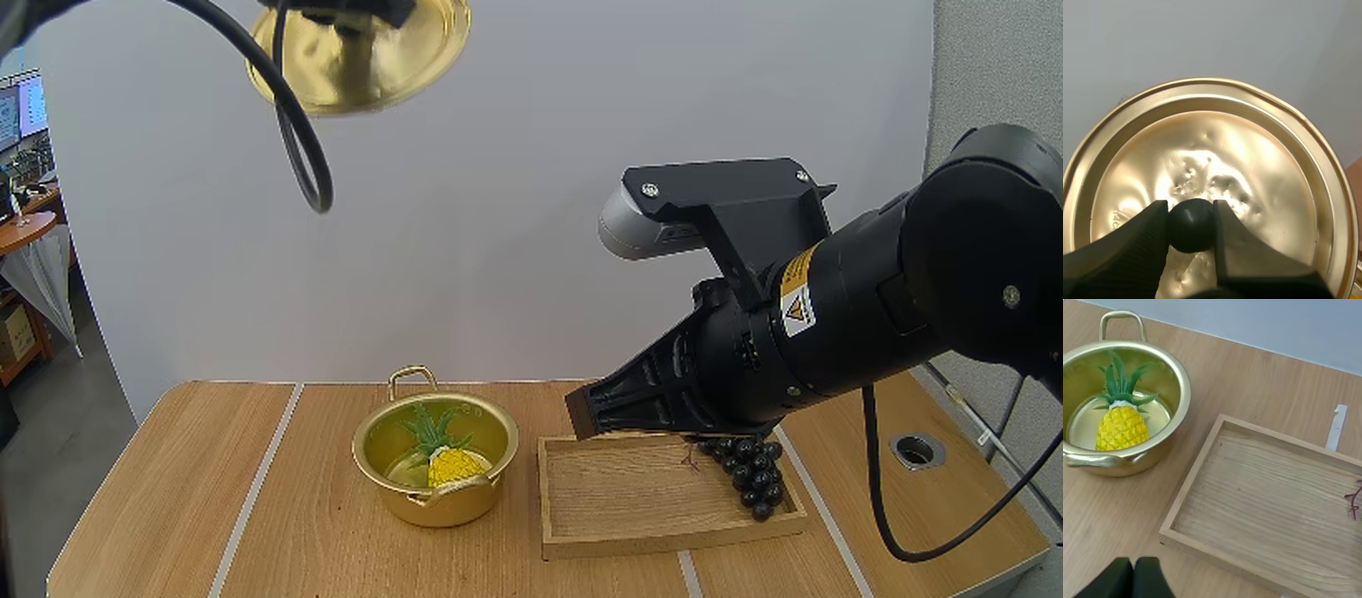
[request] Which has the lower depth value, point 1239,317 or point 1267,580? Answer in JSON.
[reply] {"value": "point 1267,580"}
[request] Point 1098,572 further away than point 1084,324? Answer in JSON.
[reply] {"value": false}
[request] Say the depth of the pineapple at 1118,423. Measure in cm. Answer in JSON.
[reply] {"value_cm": 38}
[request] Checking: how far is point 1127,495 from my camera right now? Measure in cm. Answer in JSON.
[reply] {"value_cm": 40}
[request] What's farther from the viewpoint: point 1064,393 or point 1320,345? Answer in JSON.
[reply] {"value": "point 1320,345"}
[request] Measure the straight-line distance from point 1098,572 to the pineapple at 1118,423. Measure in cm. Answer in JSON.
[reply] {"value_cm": 15}
